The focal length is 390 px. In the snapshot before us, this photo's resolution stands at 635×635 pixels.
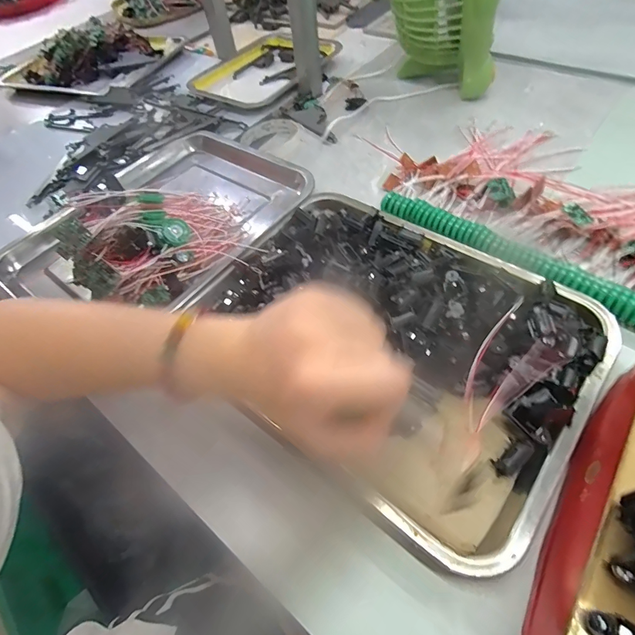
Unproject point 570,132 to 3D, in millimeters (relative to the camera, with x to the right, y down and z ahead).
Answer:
(338, -246, 519)

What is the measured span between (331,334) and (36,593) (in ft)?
3.377

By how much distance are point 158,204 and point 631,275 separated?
483 millimetres

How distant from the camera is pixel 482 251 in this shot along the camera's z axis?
0.402m

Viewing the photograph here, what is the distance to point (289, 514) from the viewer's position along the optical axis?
331 mm

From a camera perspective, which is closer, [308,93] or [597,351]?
[597,351]

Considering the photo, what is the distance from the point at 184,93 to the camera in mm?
719

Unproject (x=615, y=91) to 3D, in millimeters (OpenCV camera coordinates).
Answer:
(448, -340, 584)

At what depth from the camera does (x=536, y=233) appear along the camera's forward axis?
39.7 centimetres

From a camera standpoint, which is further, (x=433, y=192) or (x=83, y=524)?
(x=83, y=524)

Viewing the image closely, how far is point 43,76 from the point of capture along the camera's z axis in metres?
0.785

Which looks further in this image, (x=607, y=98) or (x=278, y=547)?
(x=607, y=98)

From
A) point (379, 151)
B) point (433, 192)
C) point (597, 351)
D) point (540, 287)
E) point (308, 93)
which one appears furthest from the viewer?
point (308, 93)

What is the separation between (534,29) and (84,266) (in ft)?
2.984

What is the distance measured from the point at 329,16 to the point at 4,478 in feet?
3.300

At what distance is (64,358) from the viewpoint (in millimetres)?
281

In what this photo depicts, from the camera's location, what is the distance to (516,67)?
2.107 feet

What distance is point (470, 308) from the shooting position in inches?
12.98

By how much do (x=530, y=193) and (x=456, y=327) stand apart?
206mm

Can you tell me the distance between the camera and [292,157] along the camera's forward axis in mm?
581

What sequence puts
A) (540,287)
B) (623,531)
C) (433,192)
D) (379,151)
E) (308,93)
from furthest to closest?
(308,93) > (379,151) > (433,192) > (540,287) > (623,531)

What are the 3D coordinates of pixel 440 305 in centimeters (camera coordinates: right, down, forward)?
(10.3, -1.0, 32.7)

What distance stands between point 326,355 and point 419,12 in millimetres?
575
